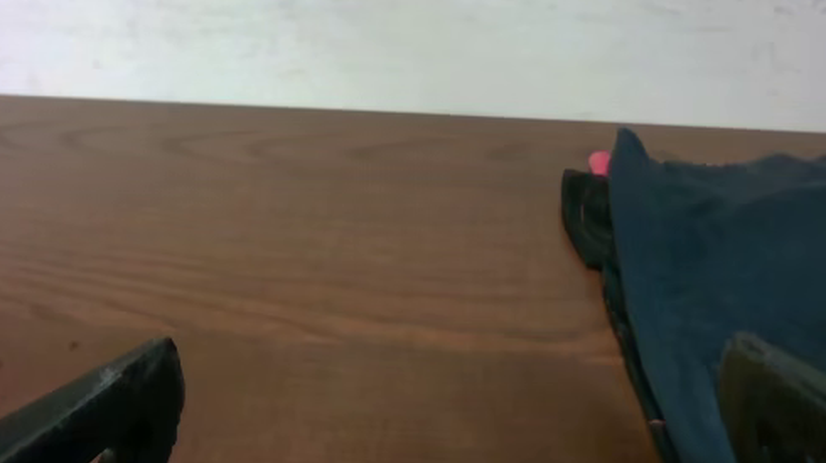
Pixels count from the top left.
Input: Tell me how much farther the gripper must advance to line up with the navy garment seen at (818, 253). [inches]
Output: 9.6
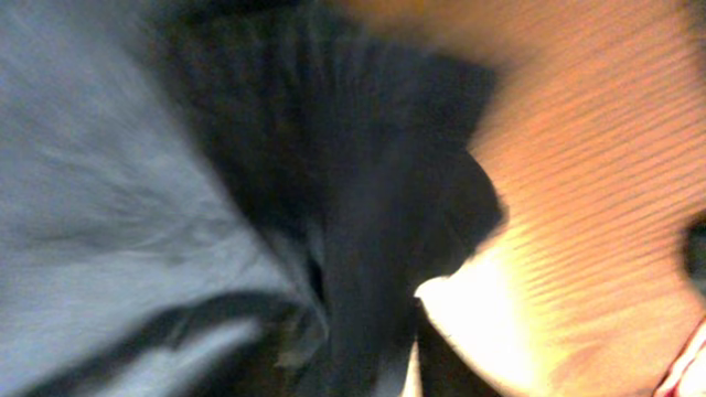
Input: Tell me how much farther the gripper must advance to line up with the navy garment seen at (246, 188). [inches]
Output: 2.2
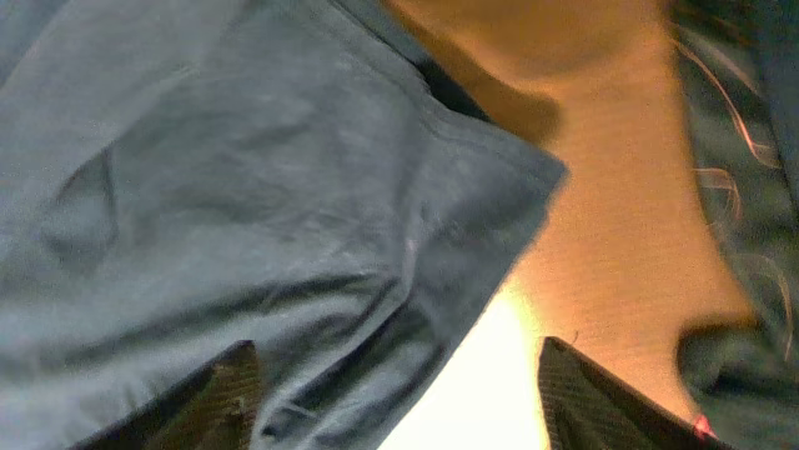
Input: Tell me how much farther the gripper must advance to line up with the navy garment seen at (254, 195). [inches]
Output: 4.6
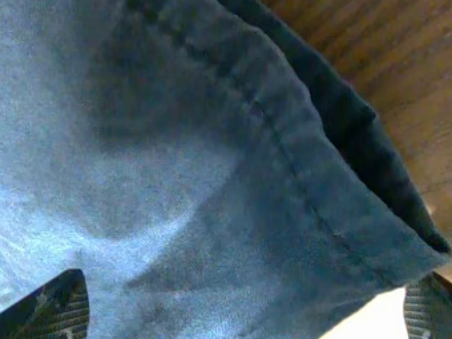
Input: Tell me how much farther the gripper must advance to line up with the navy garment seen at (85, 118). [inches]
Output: 1.3
